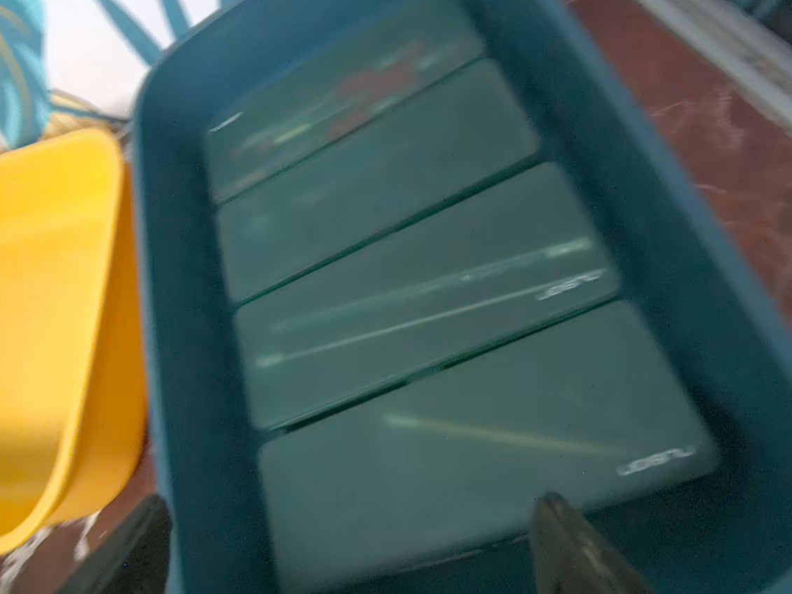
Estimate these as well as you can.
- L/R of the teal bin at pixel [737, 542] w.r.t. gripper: right
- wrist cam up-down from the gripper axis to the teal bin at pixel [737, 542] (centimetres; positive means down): 6.1
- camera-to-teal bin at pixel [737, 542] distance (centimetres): 15.4
